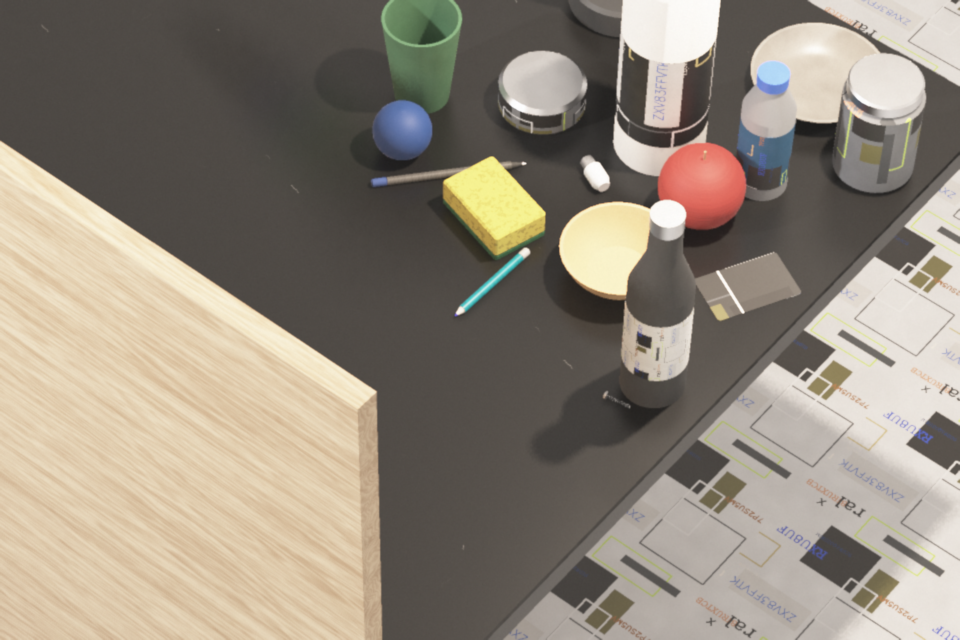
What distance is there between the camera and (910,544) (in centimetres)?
366.9

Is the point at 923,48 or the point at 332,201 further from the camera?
the point at 923,48

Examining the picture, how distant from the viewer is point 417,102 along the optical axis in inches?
117.09

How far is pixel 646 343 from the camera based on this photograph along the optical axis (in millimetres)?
2699

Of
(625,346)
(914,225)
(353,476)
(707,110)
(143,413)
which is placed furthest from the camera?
(914,225)

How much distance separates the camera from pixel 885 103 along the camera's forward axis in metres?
2.84

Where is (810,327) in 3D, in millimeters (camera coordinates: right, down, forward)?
(414, 9, 3875)

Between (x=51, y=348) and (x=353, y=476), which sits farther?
(x=51, y=348)

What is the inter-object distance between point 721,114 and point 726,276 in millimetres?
205

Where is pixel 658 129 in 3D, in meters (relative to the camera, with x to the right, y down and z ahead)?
(0.167, -0.178, 2.892)

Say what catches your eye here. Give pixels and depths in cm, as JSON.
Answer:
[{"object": "sponge", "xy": [494, 208], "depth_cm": 287.2}, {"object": "jar", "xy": [879, 123], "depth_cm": 285.2}]

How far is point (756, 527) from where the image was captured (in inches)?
144.96

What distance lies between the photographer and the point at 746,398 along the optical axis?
3803mm

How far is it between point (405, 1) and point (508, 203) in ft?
0.76

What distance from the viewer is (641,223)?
113.18 inches

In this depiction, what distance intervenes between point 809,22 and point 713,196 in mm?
312

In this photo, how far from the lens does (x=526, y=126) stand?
2.96m

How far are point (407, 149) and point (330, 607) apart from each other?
0.67 metres
